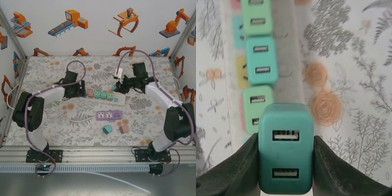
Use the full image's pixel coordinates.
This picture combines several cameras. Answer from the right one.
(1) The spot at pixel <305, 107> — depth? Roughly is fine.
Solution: around 13 cm
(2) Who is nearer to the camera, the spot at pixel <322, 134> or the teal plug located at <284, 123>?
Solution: the teal plug located at <284, 123>
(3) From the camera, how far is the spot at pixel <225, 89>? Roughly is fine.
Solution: around 28 cm
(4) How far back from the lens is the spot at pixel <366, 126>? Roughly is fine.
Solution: around 30 cm
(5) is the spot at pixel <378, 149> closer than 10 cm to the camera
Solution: no
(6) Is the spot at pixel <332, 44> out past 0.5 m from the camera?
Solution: no
